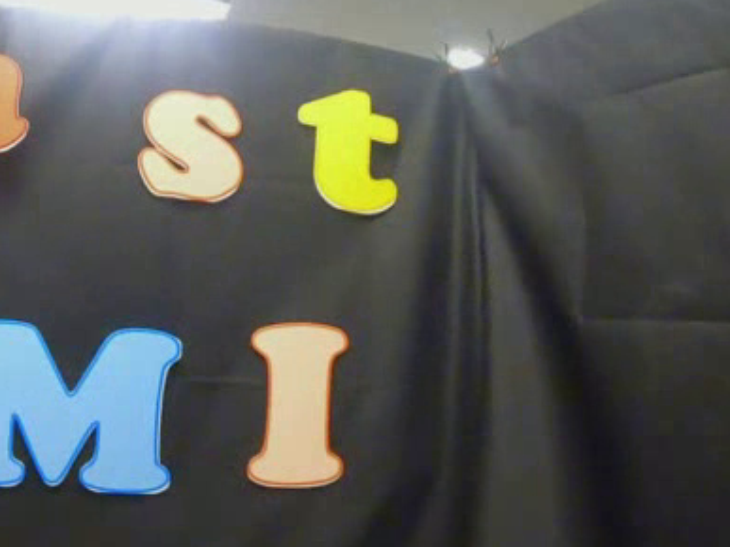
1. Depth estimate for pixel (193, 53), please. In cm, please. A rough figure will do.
110cm.
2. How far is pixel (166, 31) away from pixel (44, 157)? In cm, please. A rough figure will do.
42cm.
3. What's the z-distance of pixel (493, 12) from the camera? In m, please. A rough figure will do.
3.05m.
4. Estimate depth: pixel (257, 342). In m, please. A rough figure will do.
0.98m.
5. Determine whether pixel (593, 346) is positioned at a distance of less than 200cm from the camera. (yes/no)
Yes.
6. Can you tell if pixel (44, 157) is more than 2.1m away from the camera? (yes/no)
No.
